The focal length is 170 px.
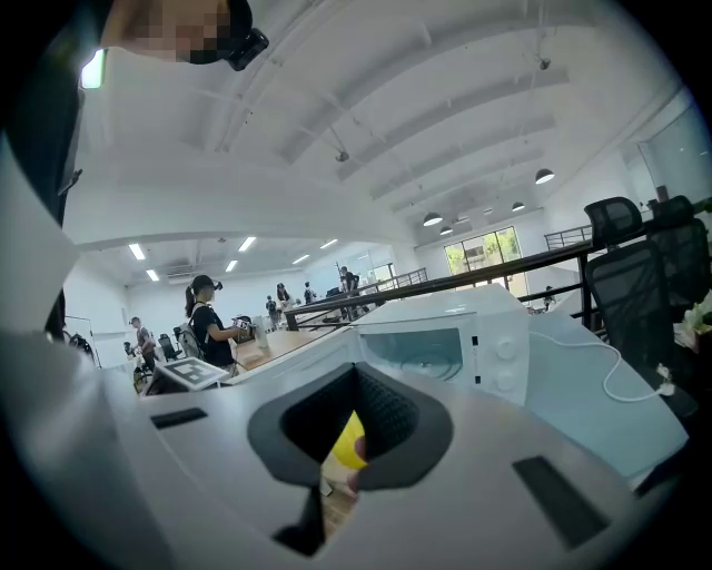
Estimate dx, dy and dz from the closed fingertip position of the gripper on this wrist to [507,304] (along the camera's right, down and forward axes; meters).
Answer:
(0.322, -0.004, 0.172)

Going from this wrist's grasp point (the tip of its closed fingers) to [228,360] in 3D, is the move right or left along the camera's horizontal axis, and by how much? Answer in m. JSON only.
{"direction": "left", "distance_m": 1.005}

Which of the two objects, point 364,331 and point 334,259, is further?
point 334,259

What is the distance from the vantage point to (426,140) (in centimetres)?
289.6

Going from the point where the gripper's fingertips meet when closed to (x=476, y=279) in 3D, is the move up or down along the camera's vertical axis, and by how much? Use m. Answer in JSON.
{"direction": "up", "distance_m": 0.059}

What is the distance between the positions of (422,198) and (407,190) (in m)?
0.606

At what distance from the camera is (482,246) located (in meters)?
4.788

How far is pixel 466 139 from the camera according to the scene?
2.834 m

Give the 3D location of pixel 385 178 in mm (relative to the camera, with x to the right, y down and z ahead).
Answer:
(800, -2788, 4140)

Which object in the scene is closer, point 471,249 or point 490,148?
point 490,148

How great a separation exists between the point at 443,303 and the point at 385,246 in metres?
4.888

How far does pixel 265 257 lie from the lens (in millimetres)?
4862

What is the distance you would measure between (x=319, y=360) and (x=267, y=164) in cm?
327.6

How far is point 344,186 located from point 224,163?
2857 mm

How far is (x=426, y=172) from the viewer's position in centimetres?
378.8

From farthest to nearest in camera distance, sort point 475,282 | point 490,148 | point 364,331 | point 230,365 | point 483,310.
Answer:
point 490,148 > point 230,365 > point 475,282 > point 364,331 > point 483,310

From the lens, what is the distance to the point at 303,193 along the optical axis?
118.01 inches

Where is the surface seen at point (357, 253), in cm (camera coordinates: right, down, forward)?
(5.0, -87.4, 522.7)

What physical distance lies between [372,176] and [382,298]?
12.677 ft

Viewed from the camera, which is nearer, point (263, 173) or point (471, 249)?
point (263, 173)

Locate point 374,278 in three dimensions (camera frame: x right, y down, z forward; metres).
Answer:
(0.555, -0.068, 5.076)

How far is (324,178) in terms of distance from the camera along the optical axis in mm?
3382

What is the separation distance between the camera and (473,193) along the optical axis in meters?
4.743

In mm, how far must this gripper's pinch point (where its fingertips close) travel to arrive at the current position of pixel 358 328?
395

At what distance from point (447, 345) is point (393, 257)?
475.4 centimetres

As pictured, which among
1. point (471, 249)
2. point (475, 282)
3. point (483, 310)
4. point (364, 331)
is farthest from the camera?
point (471, 249)

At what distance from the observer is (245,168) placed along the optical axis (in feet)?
6.882
